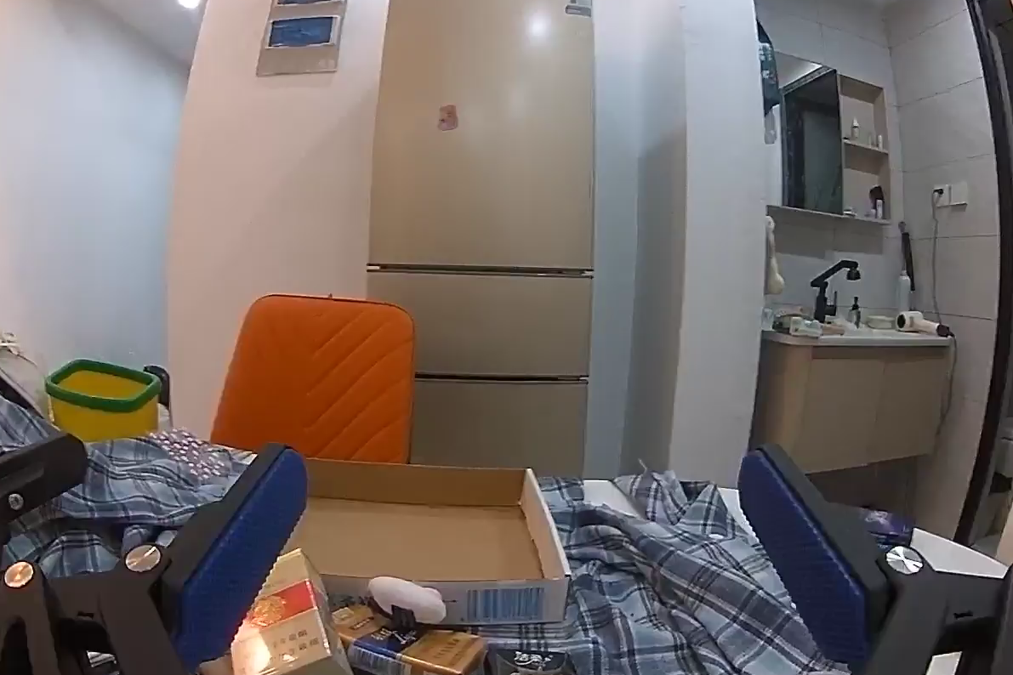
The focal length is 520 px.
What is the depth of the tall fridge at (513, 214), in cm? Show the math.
Real size: about 50.9 cm
Opposite edges: (372, 208), (593, 218)
Size in pixels = sqrt((593 - 372)^2 + (218 - 208)^2) = 221 px
Depth = focal length * real size / size in pixels = 520 * 50.9 / 221 = 119.8 cm
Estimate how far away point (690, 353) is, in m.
1.290
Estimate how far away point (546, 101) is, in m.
1.170
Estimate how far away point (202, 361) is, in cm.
164.8
